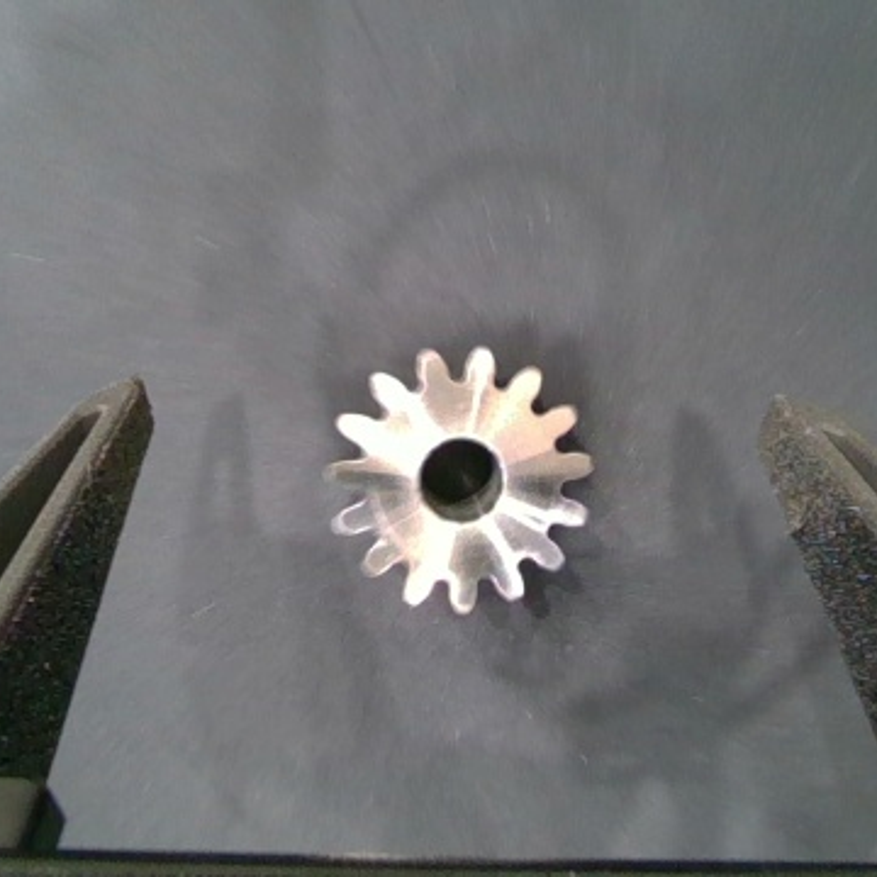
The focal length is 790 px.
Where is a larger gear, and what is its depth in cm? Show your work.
Pixel: (461, 476)
Edge pixels: (347, 486), (581, 476)
Span in the image = √((581 − 347)² + (486 − 476)²) = 234 px
Physical span ≈ 4.4 cm
Distance from the camera = focal length × physical span ÷ span in the image = 790 × 4.4 ÷ 234 = 14.9 cm
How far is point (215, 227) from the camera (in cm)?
17.7
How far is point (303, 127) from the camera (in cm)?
17.5
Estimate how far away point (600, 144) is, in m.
0.173
